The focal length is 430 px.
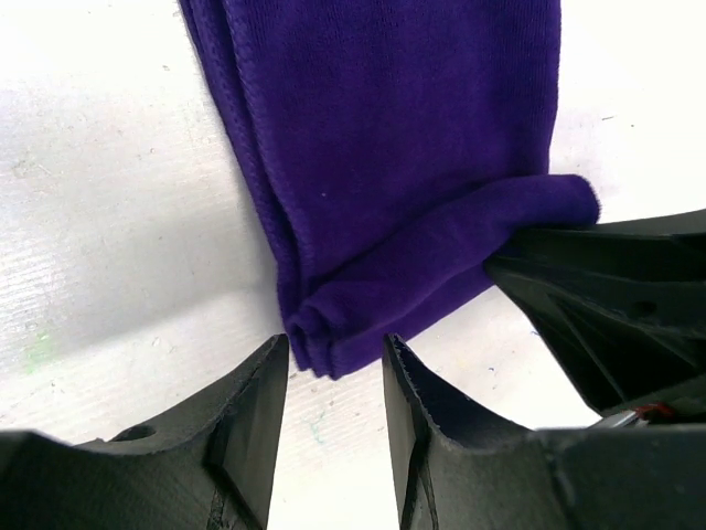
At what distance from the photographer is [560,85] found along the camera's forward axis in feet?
0.731

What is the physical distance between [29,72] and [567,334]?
21.5 cm

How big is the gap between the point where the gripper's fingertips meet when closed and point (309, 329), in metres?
0.028

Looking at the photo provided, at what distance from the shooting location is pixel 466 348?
0.265 metres

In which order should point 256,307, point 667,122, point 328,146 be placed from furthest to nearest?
point 667,122, point 256,307, point 328,146

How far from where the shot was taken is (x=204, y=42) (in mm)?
139

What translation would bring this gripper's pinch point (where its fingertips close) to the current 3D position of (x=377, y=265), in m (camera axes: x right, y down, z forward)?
(0.016, -0.026, 0.034)

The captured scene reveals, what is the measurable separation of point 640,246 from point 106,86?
19.6 centimetres

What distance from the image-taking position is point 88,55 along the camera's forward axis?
0.131 metres

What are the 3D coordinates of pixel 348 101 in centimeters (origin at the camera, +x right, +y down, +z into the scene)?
(-0.5, -6.4, 16.4)

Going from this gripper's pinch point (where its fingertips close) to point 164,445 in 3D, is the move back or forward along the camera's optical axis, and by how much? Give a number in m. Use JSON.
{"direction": "back", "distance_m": 0.086}

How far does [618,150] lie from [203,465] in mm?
290

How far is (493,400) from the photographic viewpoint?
300 mm

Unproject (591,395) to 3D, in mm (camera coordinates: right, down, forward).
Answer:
(96, 53, 178)

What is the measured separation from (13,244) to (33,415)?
0.223 feet

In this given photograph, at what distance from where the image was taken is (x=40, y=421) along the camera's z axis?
163 mm

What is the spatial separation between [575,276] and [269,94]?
0.131 metres

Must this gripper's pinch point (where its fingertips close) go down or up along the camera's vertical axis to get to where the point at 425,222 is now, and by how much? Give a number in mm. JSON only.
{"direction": "up", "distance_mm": 44}

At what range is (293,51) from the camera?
0.487 feet

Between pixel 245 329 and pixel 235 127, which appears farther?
pixel 245 329

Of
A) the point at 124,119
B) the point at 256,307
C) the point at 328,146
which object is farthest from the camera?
the point at 256,307

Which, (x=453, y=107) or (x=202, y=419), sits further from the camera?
(x=453, y=107)

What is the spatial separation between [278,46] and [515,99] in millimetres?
110

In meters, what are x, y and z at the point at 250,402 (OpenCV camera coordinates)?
(-0.023, 0.028, 0.091)

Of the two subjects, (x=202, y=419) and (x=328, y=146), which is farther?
(x=328, y=146)

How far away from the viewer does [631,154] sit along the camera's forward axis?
0.270 m

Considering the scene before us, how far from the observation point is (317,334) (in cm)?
17.4
